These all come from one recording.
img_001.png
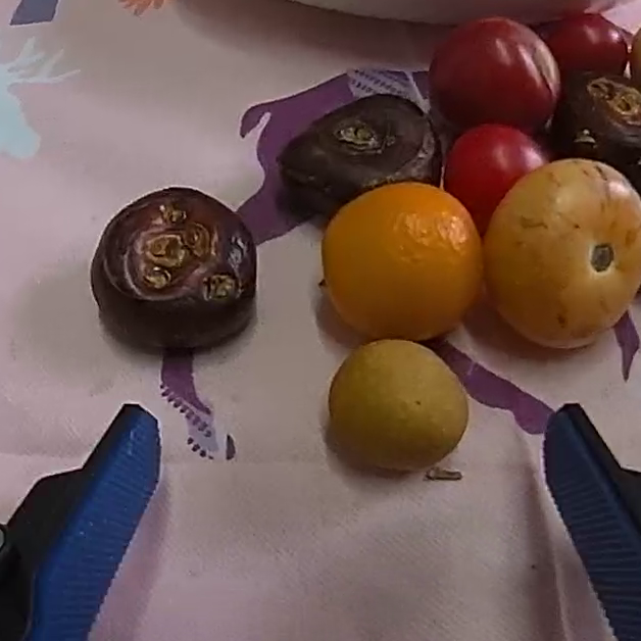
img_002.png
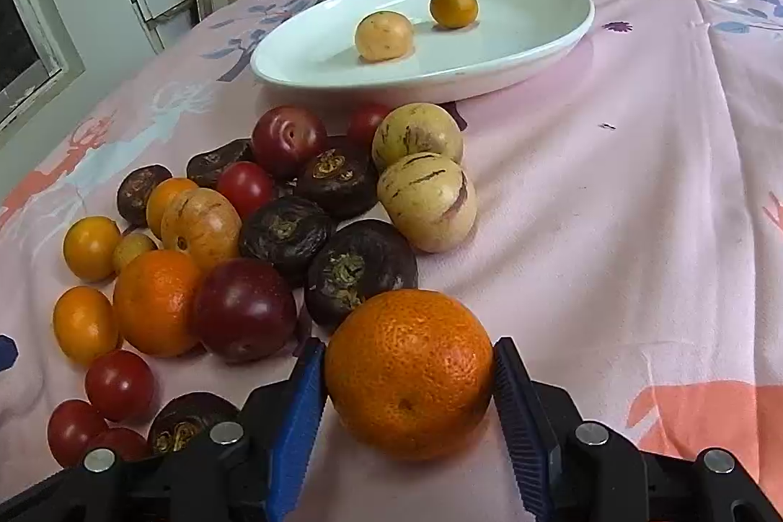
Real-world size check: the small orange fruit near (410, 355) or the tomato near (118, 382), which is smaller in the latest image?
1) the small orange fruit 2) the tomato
2
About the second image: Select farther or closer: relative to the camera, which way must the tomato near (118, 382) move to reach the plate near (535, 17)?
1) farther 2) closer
1
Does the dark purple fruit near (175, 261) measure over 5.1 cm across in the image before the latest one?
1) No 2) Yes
1
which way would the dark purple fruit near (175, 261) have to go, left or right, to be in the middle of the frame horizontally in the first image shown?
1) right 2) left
1
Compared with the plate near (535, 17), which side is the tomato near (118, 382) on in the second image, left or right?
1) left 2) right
1
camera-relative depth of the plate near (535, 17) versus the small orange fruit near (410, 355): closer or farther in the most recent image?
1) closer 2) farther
2
